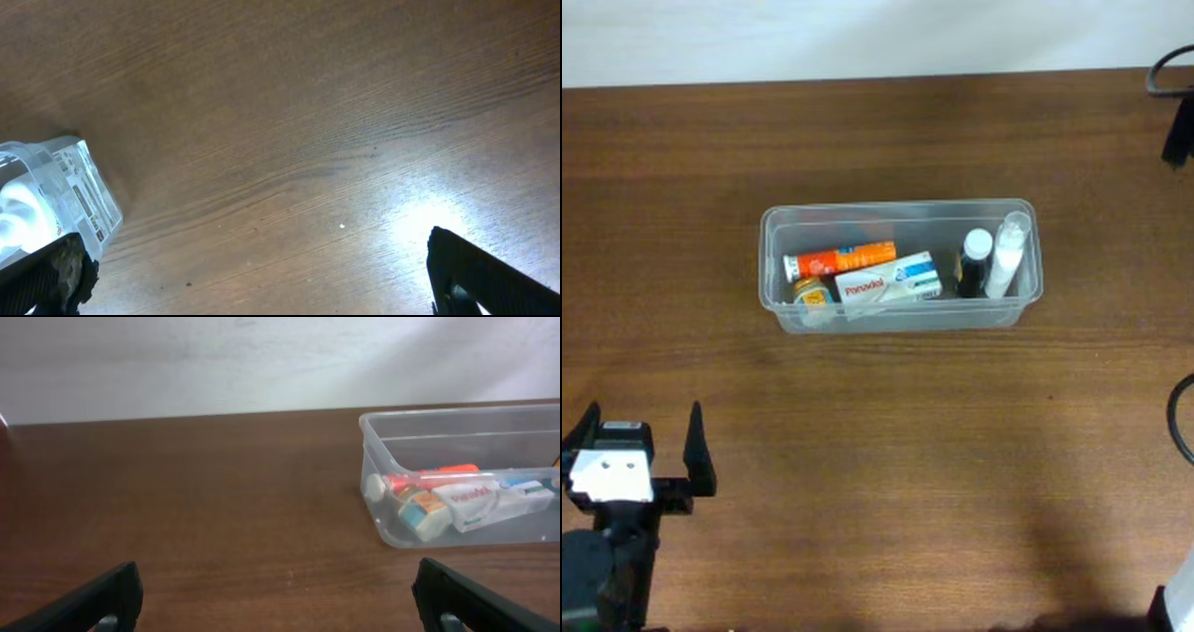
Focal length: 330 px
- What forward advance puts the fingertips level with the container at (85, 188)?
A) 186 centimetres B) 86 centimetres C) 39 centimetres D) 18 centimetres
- D
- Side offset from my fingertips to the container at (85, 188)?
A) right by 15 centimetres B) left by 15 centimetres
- B
